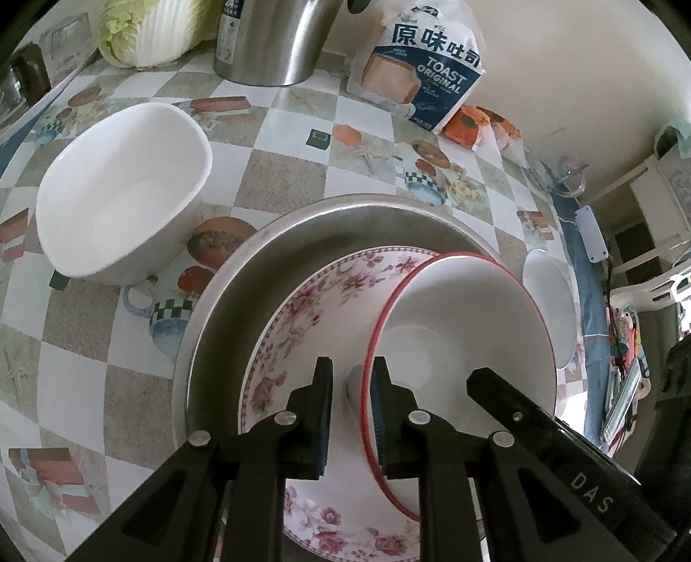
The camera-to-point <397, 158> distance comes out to 26 cm.
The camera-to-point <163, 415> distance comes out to 12 cm.
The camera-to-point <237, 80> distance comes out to 23 cm.
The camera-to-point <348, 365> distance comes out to 14 cm.
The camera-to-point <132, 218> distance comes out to 15 cm.
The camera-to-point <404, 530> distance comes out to 11 cm.
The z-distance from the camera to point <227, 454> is 6 cm.
